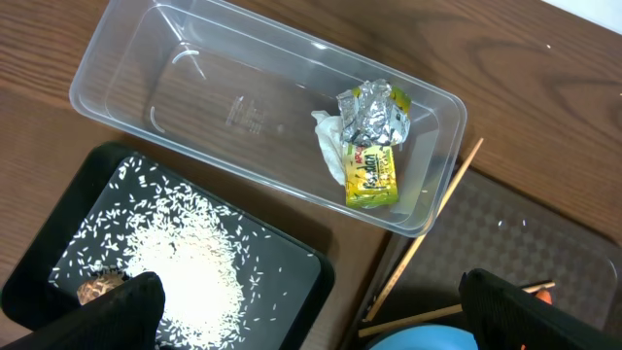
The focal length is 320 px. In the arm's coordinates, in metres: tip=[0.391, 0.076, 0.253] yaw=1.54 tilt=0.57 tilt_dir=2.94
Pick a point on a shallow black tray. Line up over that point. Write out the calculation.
Shallow black tray: pixel (35, 301)
Where the gripper would land: (286, 231)
Error right in the image ≈ -0.249 m
Error up in the image ≈ -0.073 m
Image right, in the arm's axes = (cos(yaw), sin(yaw)) = (cos(1.54), sin(1.54)) = (0.031, 1.000)
Image up, in the arm's axes = (-sin(yaw), cos(yaw)) = (-1.000, 0.031)
Move = error right × image right + error up × image up = -0.249 × (0.031, 1.000) + (-0.073) × (-1.000, 0.031) = (0.065, -0.251) m
New position = tip + move = (0.391, 0.076) + (0.065, -0.251) = (0.456, -0.175) m
Length of the move = √(0.065² + (-0.251)²) = 0.259 m
Lined up before the move (within 0.02 m)? 0.259 ≥ 0.02, so no
